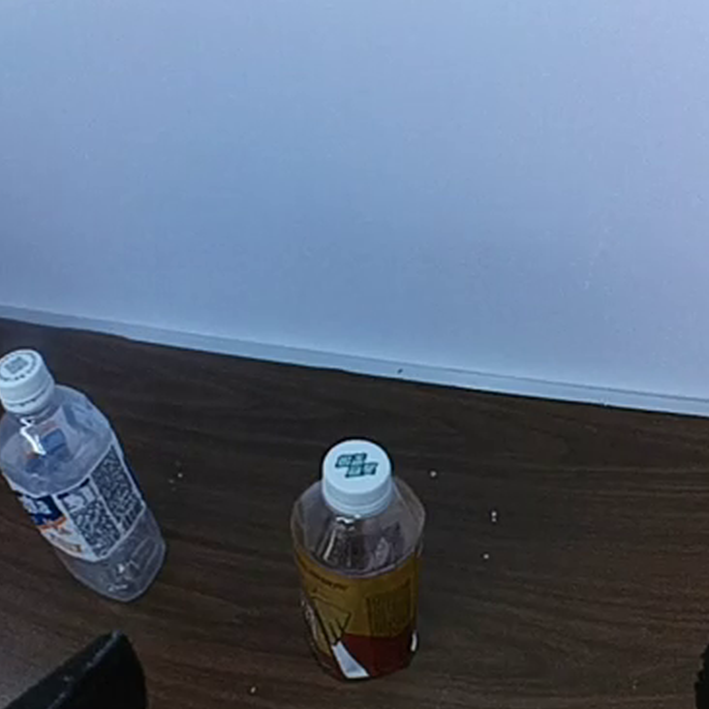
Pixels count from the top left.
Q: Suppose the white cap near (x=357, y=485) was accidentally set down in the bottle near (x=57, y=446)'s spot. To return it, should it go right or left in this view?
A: Right.
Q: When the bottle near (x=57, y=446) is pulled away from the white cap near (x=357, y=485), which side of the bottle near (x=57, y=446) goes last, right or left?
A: Right.
